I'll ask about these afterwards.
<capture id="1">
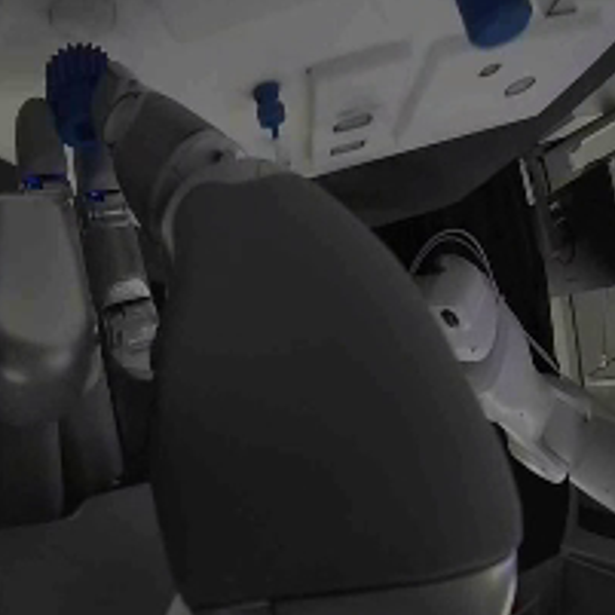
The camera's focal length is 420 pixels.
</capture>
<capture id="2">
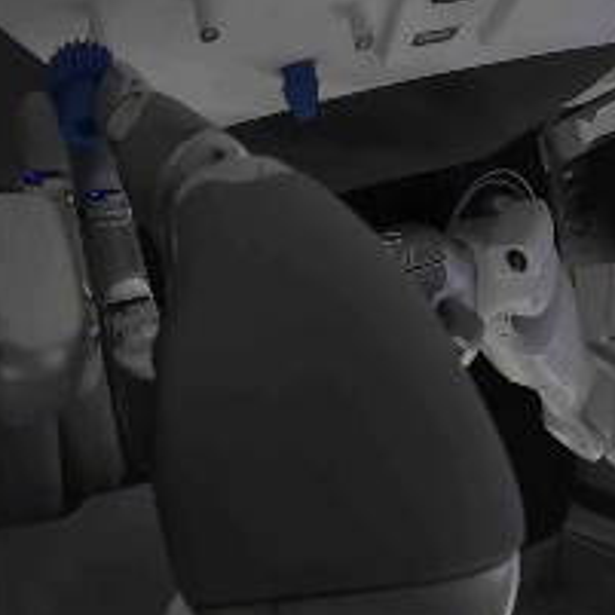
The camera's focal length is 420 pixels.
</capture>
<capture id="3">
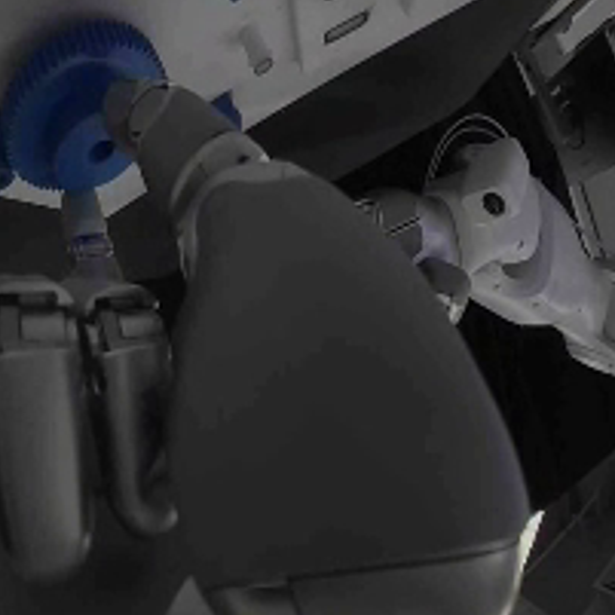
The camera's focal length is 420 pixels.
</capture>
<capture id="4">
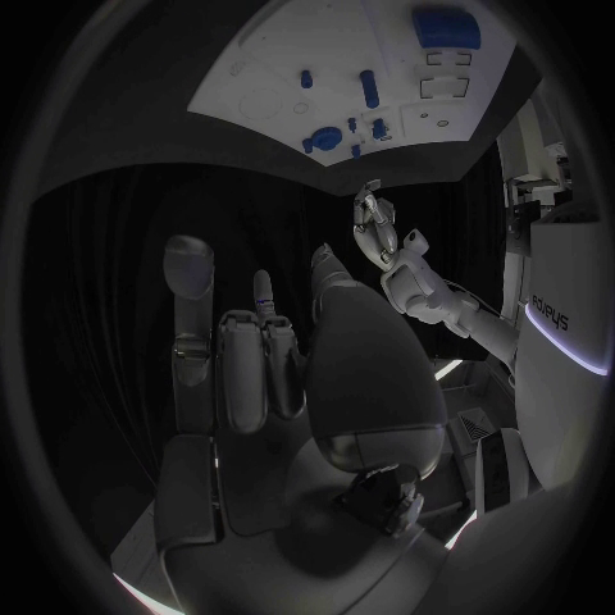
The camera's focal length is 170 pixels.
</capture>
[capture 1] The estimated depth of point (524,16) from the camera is 8.0 cm.
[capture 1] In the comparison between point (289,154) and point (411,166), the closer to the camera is point (289,154).
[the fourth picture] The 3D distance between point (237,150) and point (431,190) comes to 144.0 cm.
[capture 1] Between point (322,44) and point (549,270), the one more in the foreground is point (322,44).
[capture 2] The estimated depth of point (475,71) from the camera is 28.8 cm.
